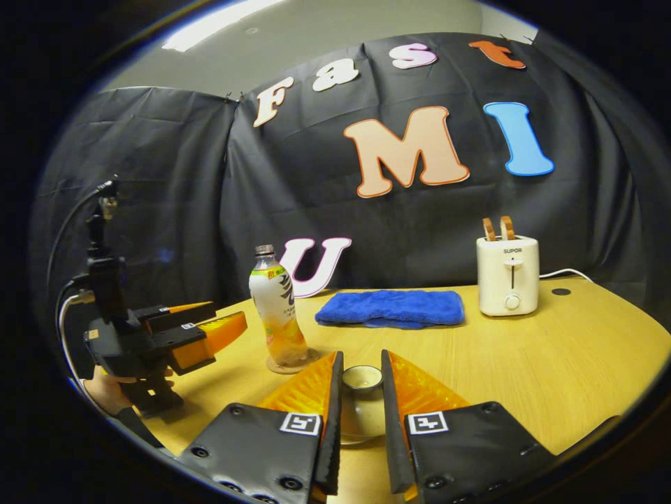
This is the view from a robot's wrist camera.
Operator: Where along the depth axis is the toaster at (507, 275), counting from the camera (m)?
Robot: 0.322 meters
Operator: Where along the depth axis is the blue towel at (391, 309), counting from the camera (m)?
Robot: 0.431 meters
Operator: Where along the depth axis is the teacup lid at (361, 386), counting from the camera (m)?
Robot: 0.111 meters
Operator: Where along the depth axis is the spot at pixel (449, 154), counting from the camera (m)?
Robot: 0.569 meters
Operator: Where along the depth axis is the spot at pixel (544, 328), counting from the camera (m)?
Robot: 0.236 meters
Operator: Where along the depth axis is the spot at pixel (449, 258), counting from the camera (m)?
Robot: 0.639 meters
